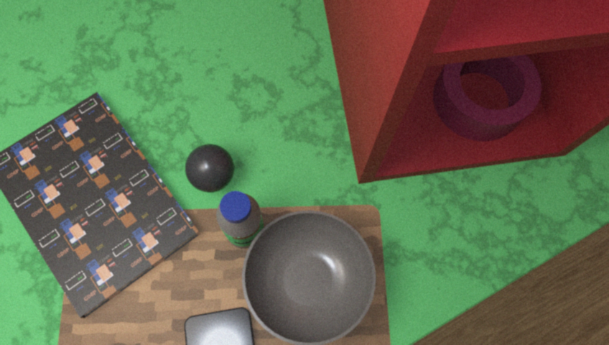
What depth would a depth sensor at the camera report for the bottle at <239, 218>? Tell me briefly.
Approximately 492 mm.
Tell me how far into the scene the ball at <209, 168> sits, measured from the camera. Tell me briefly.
About 563 mm from the camera.
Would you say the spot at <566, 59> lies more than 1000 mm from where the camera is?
No
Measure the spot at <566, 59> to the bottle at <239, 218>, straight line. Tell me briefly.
About 410 mm.
